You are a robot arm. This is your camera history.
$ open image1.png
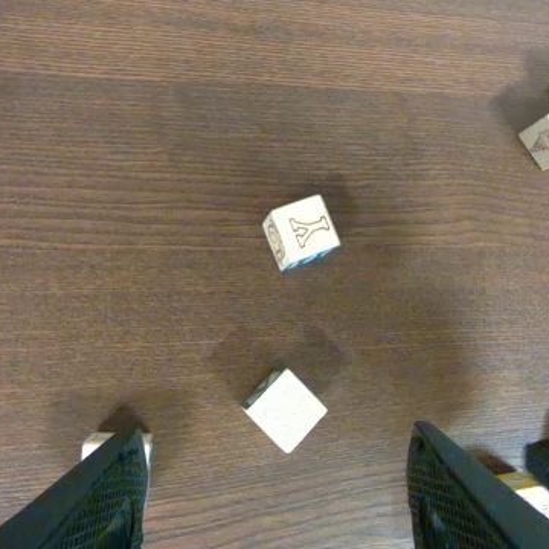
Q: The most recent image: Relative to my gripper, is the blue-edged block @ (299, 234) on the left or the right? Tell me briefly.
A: right
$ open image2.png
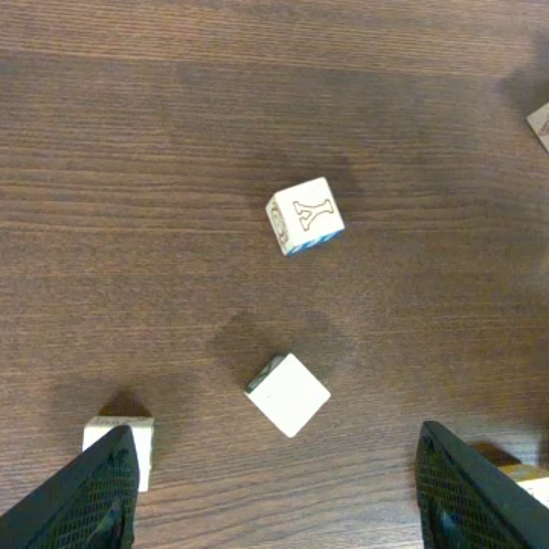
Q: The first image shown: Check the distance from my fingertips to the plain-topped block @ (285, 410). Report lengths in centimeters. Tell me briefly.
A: I estimate 15.7 cm.
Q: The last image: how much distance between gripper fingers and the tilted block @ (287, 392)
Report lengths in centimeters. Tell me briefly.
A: 15.4 cm, roughly.
